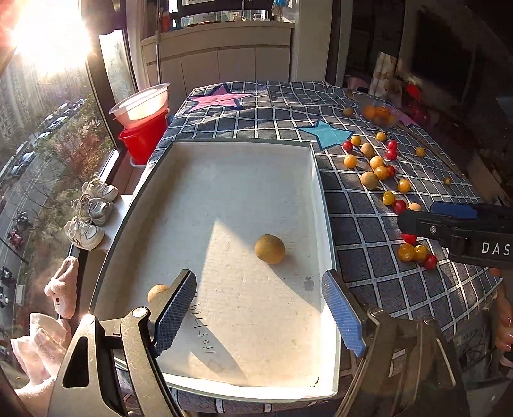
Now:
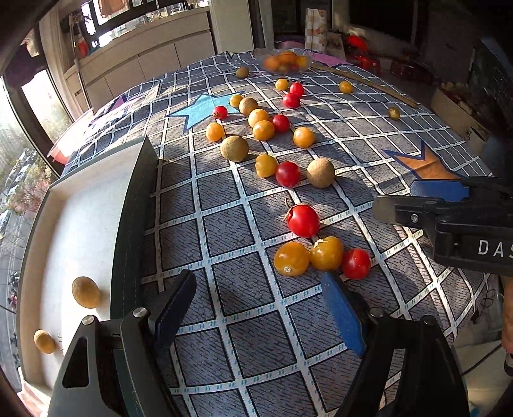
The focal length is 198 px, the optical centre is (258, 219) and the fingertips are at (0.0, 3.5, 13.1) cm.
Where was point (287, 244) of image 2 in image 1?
[406, 244]
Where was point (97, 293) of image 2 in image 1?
[283, 252]
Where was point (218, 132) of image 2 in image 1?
[354, 163]
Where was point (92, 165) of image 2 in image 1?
[244, 143]
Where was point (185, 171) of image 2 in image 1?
[335, 182]
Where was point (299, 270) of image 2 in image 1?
[410, 258]
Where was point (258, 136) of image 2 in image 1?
[378, 176]
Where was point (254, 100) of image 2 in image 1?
[372, 147]
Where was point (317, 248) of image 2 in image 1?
[418, 249]
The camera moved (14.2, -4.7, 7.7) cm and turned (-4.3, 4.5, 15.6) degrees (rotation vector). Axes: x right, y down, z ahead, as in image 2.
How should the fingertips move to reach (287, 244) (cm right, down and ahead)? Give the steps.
Match in image 1: (406, 244)
Lens distortion: too large to triangulate
Estimated depth ≈ 12.3 cm
Right of the camera = (x - centre x) * depth / focal length = (287 - 258) * 12.3 / 198 = 1.8 cm
Down from the camera = (y - centre y) * depth / focal length = (244 - 219) * 12.3 / 198 = 1.6 cm
From the fingertips = (right, down, depth) - fingertips = (1.8, 1.6, 12.3) - (0.0, 3.5, 13.1) = (1.8, -1.9, -0.8) cm
Between the fingers? no
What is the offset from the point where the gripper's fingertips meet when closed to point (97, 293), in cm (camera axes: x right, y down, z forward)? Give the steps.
Match in image 1: (283, 252)
Lens distortion: too large to triangulate
Estimated depth ≈ 11.1 cm
Right of the camera ≈ -12.8 cm
Down from the camera ≈ 5.9 cm
From the fingertips = (right, down, depth) - fingertips = (-12.8, 5.9, 11.1) - (0.0, 3.5, 13.1) = (-12.8, 2.4, -2.0) cm
Between the fingers? no
